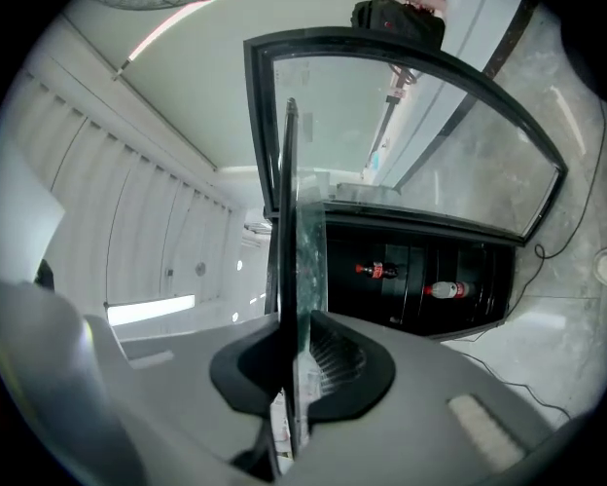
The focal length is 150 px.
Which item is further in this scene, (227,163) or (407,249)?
(227,163)

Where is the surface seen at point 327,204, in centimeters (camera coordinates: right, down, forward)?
(5.4, -8.9, 32.4)

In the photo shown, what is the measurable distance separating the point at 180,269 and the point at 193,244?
43.3cm

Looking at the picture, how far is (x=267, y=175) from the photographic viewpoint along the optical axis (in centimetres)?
28.0

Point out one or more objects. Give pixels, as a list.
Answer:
- glass shelf [288, 218]

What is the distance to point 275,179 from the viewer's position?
11.60 inches

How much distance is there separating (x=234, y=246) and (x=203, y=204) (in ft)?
3.52

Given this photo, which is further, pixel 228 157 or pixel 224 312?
pixel 224 312

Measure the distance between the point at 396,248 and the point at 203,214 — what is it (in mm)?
2699

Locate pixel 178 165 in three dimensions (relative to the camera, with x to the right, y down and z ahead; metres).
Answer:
(-1.557, -0.958, 1.369)

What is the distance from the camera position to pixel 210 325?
2.44 metres

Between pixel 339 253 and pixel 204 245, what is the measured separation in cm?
251.5

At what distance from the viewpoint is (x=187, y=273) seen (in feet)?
6.32

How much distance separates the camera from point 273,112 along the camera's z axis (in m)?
0.21

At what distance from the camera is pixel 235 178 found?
1868mm

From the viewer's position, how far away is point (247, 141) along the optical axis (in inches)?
53.89

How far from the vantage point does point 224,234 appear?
2839 millimetres

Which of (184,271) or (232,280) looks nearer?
(184,271)
